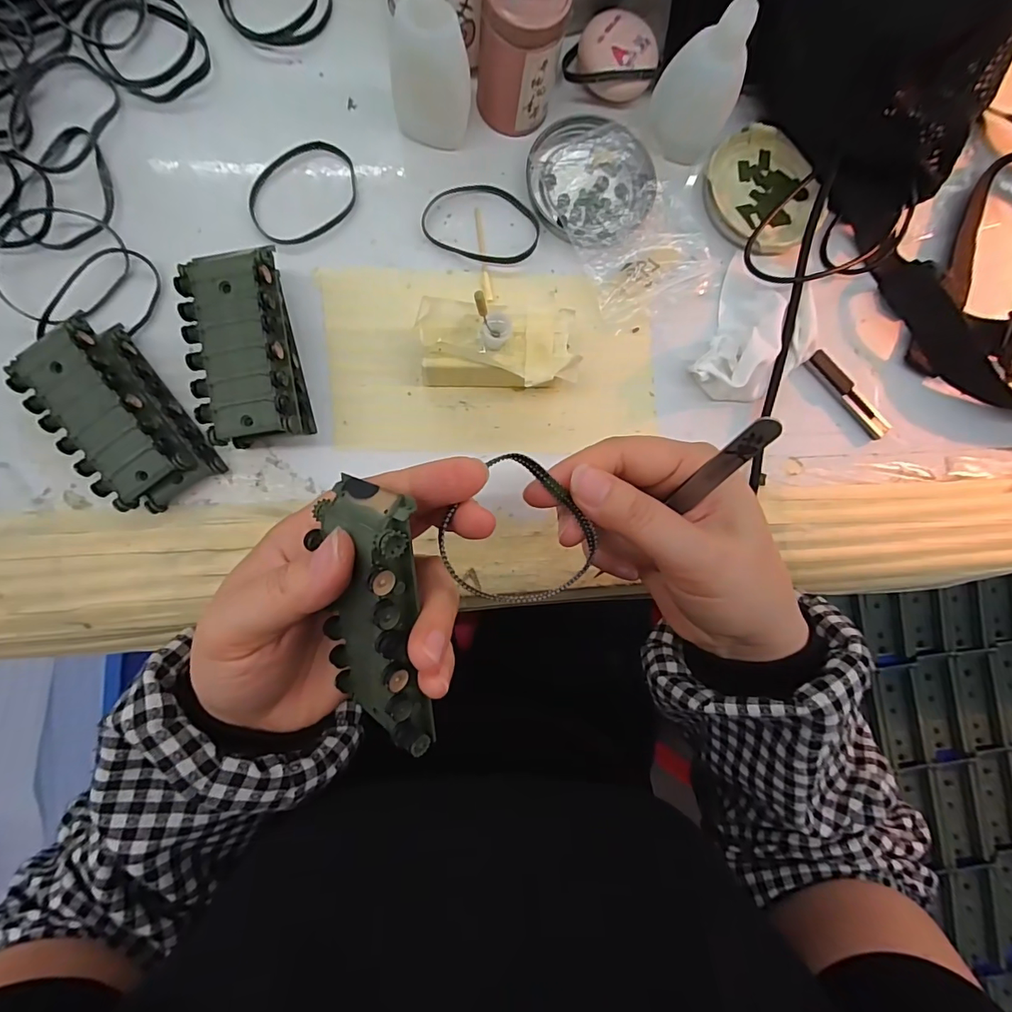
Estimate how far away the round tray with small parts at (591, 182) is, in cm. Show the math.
Opposite edges: (589, 114), (589, 249)
Actual size ≈ 8.3 cm
Size in pixels = 249 − 114 = 135 px
Focal length ≈ 470 px
Distance from the camera = focal length × actual size / size in pixels = 470 × 8.3 / 135 = 28.9 cm
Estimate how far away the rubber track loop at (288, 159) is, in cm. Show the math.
Opposite edges: (249, 192), (357, 192)
Actual size ≈ 6.3 cm
Size in pixels = 357 − 249 = 108 px
Distance from the camera = focal length × actual size / size in pixels = 470 × 6.3 / 108 = 27.4 cm
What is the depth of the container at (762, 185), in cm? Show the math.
Opposite edges: (759, 122), (759, 255)
Actual size ≈ 8.5 cm
Size in pixels = 255 − 122 = 133 px
Distance from the camera = focal length × actual size / size in pixels = 470 × 8.5 / 133 = 30.0 cm
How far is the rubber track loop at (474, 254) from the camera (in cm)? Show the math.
Opposite edges: (424, 207), (537, 244)
Actual size ≈ 7.2 cm
Size in pixels = √((537 − 424)² + (244 − 207)²) = 119 px
Distance from the camera = focal length × actual size / size in pixels = 470 × 7.2 / 119 = 28.4 cm
